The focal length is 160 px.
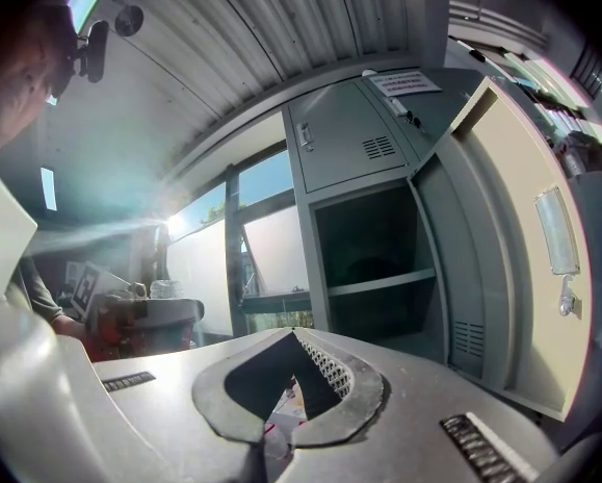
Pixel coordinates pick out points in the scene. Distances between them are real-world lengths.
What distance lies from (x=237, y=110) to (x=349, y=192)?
63.88 inches

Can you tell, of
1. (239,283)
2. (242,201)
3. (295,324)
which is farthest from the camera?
(242,201)

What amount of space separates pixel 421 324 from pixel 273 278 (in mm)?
1064

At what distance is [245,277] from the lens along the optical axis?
135.4cm

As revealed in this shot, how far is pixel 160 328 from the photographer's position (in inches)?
4.77

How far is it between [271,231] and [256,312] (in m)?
0.697

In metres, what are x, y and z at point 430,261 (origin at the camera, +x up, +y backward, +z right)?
(-0.044, -0.307, 0.305)

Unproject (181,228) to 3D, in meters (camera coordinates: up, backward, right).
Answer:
(0.203, -1.913, -1.692)

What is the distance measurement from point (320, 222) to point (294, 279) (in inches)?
33.55

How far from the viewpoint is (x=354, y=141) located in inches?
14.69

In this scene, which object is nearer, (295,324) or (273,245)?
(295,324)

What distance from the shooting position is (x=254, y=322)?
123.0 cm

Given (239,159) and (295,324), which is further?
(239,159)

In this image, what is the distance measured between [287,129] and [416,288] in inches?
26.17

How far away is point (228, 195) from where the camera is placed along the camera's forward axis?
152.2 cm

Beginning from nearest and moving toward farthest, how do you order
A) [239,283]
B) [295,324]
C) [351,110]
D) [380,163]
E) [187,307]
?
[187,307]
[380,163]
[351,110]
[295,324]
[239,283]

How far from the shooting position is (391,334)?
45.5cm

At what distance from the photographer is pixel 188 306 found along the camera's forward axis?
14.6cm

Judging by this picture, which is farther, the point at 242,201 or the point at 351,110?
the point at 242,201

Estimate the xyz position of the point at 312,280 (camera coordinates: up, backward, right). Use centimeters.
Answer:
(-8.6, -33.9, 2.5)

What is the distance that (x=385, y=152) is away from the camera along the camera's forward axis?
336 millimetres

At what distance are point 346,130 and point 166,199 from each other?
252.3 centimetres

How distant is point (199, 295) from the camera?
1.512 meters
